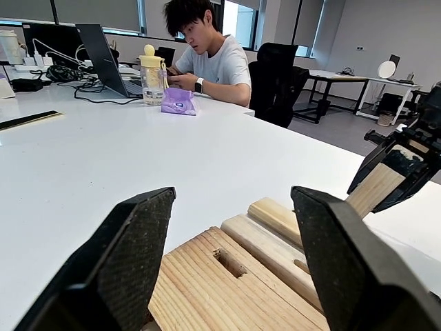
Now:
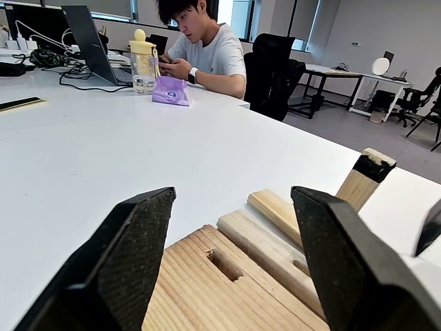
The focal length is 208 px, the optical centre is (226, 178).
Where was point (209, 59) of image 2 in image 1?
[215, 69]
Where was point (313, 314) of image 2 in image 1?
[313, 309]
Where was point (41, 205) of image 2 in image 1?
[62, 210]
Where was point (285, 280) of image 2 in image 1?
[287, 277]
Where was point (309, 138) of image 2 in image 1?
[312, 143]
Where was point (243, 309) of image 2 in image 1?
[247, 302]
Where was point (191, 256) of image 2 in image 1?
[199, 255]
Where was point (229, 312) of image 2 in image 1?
[233, 305]
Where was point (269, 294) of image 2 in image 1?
[271, 289]
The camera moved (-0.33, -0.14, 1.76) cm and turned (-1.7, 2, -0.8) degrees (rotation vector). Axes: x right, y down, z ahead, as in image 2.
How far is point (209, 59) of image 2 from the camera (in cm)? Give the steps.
In image 1: (215, 69)
Lens distortion: small
With the camera's turn undone = (215, 69) rotated by (1.7, -2, 0.8) degrees = (209, 61)
Shift in y = 61 - 59 = 2 px, too small to triangulate
Estimated depth: about 100.4 cm
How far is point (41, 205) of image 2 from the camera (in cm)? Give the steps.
In image 1: (62, 210)
Lens distortion: small
With the camera's turn undone = (62, 210) rotated by (1.7, -2, 0.8) degrees = (50, 202)
Shift in x = 50 - 41 = 9 px, too small to triangulate
Estimated depth: about 26.1 cm
